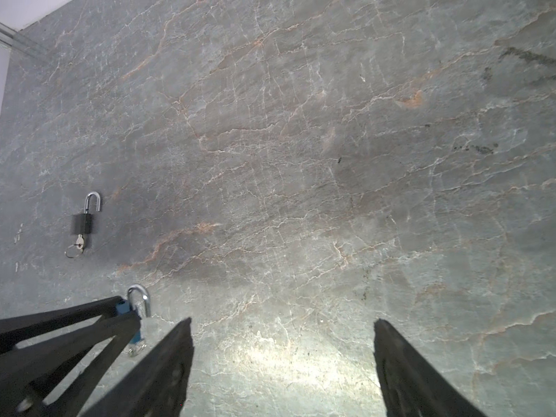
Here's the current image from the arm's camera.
(1) How far back from the point at (387, 377) is the point at (444, 171) along the optical axis (centimeters)?
Solution: 9.9 cm
(2) Work out how far the point at (451, 126) is from the point at (355, 184). Measure in centimeters.
Solution: 8.5 cm
(3) What's the depth of the point at (355, 184) in this frame (centimeters)?
Solution: 21.0 cm
(4) Which of the point at (546, 294) or the point at (403, 30) is the shorter distance from the camera?
Solution: the point at (546, 294)
(5) Is the distance from the camera to the point at (451, 126) smaller than the distance from the camera to the point at (219, 221)?
Solution: yes
(6) Please estimate how far the point at (444, 171) lies from the point at (546, 294). Measure in centimeters.
Solution: 9.9 cm
(7) Say how far the point at (387, 377) is from the point at (219, 221). Measure in centimeters.
Solution: 21.3 cm
